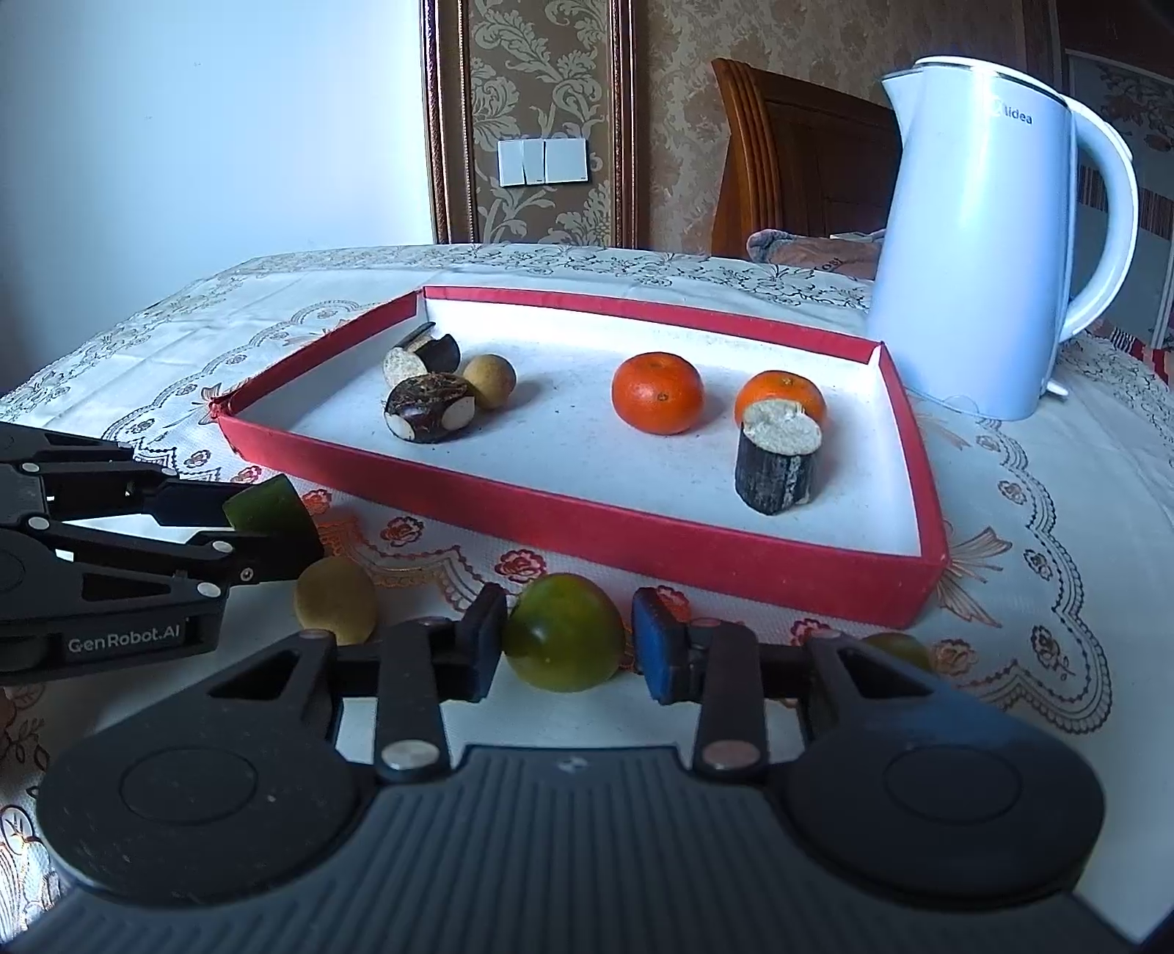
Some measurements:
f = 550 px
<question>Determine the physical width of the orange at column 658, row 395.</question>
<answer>~4.3 centimetres</answer>
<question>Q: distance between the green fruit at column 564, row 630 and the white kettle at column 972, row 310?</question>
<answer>~31.8 centimetres</answer>
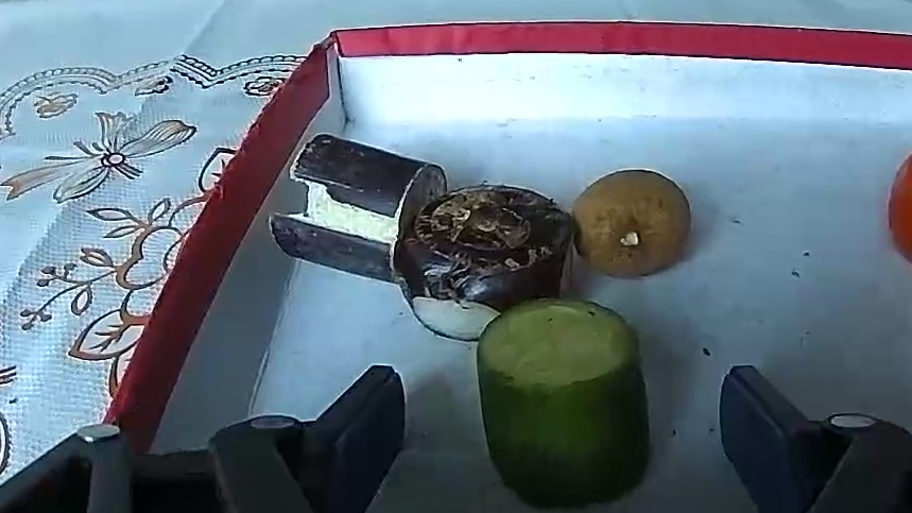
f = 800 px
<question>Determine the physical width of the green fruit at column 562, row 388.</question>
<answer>~3.1 centimetres</answer>
